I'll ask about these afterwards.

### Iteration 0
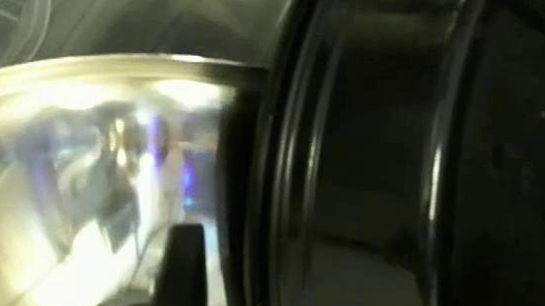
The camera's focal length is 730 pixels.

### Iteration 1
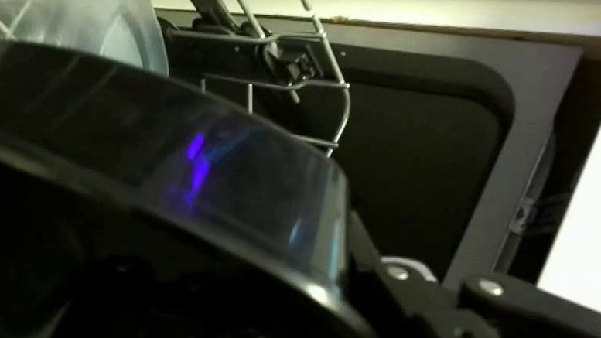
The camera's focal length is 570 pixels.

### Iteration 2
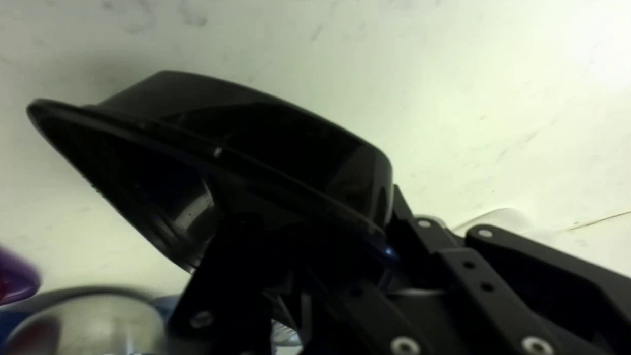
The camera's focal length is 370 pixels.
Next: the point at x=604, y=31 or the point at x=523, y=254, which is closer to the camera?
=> point at x=523, y=254
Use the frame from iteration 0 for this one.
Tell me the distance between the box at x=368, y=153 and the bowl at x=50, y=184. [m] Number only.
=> 0.110
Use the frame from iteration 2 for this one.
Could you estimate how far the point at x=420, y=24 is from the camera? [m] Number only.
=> 0.243
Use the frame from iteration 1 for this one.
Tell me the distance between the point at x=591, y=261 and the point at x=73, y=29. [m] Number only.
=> 0.282
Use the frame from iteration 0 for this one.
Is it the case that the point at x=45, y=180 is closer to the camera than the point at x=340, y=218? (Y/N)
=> N
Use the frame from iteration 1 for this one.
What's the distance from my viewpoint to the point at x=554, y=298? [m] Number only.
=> 0.125
